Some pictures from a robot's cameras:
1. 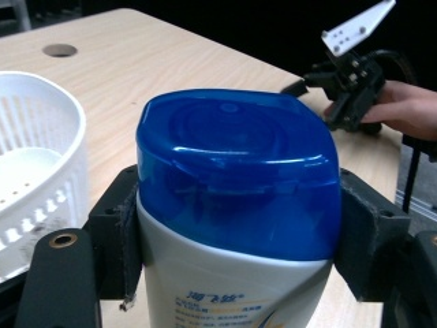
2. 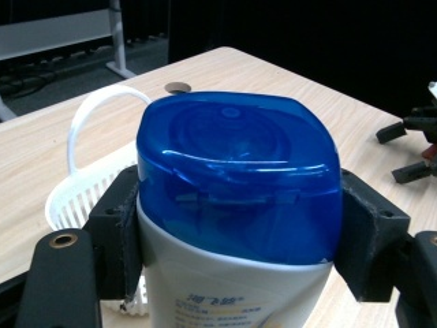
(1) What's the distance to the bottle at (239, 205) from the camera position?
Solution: ~6.7 cm
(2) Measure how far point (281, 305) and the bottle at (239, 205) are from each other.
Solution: ~3.4 cm
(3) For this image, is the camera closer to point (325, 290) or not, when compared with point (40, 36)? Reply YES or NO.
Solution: YES
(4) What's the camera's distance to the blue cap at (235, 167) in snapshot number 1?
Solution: ~6.5 cm
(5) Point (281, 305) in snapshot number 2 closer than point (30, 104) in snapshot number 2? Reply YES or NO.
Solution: YES
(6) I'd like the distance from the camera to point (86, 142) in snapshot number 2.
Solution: ~40.6 cm
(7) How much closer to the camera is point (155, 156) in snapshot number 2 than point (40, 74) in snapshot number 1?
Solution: 32.9 cm
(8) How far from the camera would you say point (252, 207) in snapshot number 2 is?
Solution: ~6.7 cm
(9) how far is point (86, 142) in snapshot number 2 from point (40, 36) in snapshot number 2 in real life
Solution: ~145.0 cm
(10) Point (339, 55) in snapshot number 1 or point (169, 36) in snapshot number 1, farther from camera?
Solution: point (169, 36) in snapshot number 1
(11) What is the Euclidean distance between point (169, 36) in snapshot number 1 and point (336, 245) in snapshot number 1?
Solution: ~57.1 cm
